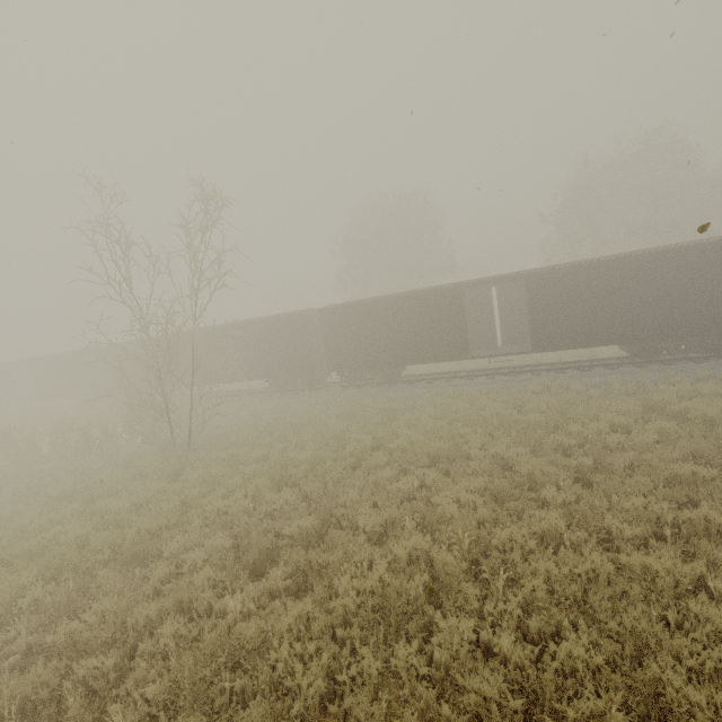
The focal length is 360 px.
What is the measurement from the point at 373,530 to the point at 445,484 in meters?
1.78

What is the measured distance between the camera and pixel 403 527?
6875 mm

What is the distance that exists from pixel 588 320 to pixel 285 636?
16.5 m

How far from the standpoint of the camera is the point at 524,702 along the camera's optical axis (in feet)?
12.3

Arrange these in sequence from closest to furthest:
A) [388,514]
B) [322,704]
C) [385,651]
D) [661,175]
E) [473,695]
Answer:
[473,695] → [322,704] → [385,651] → [388,514] → [661,175]

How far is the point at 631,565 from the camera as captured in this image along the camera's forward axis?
5145mm

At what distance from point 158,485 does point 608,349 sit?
24907mm

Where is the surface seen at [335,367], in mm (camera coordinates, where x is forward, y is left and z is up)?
(20562, 1446, -353)

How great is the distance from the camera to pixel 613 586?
15.9 ft

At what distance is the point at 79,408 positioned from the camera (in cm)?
2495

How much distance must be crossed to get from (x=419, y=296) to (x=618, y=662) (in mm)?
15771

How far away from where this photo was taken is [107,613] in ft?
17.4

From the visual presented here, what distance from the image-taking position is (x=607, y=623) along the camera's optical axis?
443 centimetres

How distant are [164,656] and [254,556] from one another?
1.76m

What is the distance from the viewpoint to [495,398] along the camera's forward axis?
1462 cm

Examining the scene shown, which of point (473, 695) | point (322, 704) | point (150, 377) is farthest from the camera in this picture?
point (150, 377)

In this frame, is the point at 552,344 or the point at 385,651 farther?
the point at 552,344

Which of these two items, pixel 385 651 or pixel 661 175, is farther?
pixel 661 175

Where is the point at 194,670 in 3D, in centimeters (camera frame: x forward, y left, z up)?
(425, 196, -365)

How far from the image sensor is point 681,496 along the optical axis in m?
6.54

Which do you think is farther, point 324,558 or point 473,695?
point 324,558

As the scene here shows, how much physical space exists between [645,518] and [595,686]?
3.51m
